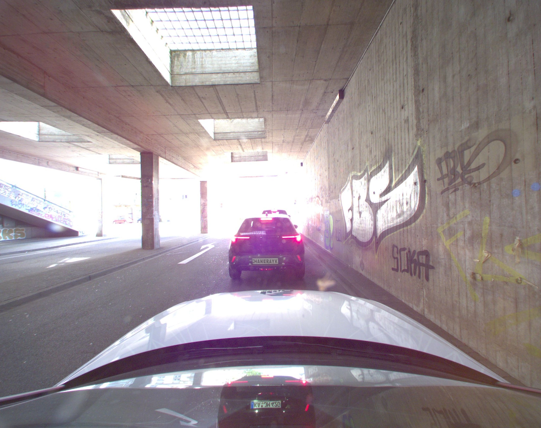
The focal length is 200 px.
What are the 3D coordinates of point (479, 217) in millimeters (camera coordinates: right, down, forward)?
(2047, 42, 2021)

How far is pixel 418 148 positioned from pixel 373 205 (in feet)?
5.05

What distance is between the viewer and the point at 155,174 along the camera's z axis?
8.70 m

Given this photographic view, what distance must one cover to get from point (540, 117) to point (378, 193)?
2.46 meters

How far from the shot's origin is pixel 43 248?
35.1 ft

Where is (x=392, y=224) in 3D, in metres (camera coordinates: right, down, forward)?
(2.06, 0.21, 3.54)

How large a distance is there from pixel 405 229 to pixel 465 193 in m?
1.09

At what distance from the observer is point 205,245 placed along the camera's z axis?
9.96m

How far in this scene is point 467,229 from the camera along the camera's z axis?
215 centimetres

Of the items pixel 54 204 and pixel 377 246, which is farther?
pixel 54 204

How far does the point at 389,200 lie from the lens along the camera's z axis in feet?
11.7

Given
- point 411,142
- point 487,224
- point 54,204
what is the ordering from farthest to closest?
point 54,204
point 411,142
point 487,224

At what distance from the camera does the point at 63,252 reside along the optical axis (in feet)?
30.3

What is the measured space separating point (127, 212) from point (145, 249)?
164ft

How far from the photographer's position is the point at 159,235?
29.3 ft

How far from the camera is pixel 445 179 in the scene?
241cm

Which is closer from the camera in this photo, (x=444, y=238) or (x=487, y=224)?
(x=487, y=224)

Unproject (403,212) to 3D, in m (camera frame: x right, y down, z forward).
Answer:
(2.03, 0.00, 3.17)

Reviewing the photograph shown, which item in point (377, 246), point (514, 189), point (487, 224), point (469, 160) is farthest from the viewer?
point (377, 246)

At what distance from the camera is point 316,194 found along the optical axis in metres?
9.52

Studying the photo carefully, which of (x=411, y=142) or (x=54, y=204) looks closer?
(x=411, y=142)

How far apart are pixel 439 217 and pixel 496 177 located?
76 centimetres

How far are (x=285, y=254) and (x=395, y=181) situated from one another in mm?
2546
